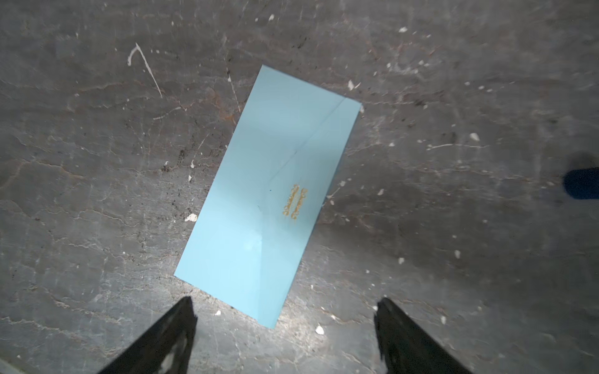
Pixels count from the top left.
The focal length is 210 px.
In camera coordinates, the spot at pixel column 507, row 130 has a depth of 19.9 centimeters.
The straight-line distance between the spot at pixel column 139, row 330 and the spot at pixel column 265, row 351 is 12.6 centimeters.
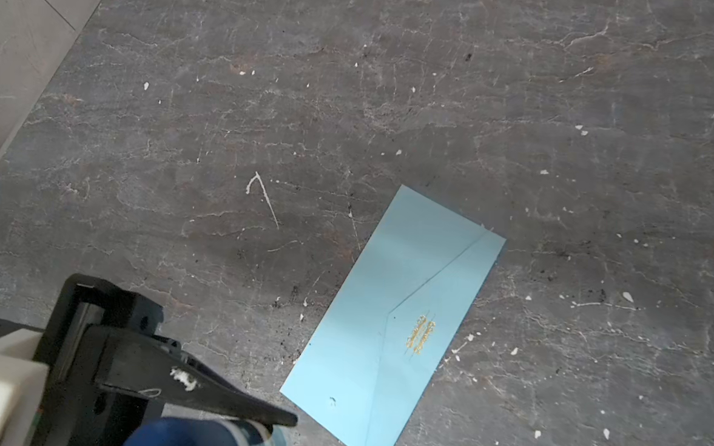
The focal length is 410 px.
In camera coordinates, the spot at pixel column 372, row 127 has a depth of 44.0 centimeters.
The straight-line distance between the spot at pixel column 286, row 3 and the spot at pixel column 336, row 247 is 30.3 centimeters.
